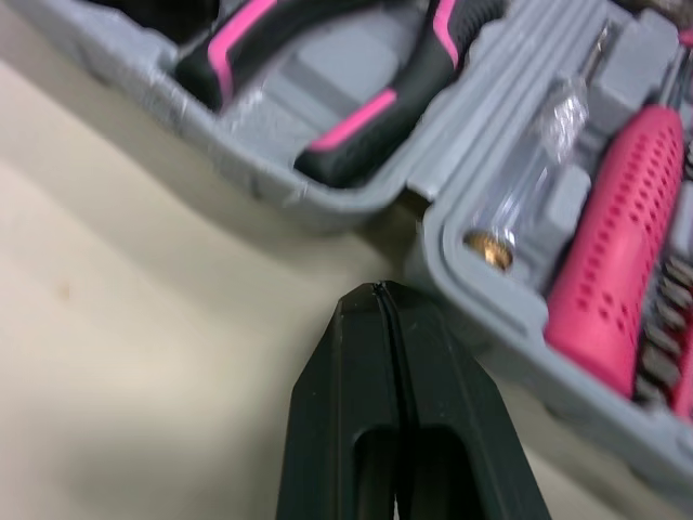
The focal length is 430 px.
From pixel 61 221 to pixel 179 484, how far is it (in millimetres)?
66

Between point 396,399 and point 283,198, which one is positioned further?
point 283,198

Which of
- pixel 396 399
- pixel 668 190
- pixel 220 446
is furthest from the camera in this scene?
pixel 668 190

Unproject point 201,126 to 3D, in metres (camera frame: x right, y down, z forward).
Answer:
(-0.029, -0.027, 0.085)

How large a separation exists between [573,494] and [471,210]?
0.07m

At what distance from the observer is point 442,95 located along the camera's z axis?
0.10 meters

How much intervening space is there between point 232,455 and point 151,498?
0.02 meters

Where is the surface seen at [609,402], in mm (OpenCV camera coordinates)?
(47, 26, 76)

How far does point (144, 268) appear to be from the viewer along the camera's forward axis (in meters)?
0.10

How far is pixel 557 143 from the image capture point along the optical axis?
0.11 metres

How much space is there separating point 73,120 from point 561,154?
0.417 ft

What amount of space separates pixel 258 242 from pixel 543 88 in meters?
0.09

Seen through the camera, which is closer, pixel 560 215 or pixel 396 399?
pixel 396 399

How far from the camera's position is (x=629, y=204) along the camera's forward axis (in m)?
0.10

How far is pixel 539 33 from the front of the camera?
12.2 cm

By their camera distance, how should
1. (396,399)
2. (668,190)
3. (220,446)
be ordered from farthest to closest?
(668,190) > (220,446) > (396,399)

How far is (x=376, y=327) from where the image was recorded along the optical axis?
2.73 inches

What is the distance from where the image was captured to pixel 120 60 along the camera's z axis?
90mm

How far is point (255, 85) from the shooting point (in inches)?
4.33

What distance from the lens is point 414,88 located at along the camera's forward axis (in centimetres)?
10.3

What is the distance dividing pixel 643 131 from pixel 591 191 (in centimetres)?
2.7

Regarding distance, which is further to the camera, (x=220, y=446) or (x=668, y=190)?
(x=668, y=190)

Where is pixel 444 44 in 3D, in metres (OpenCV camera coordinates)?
(0.025, -0.056, 0.110)
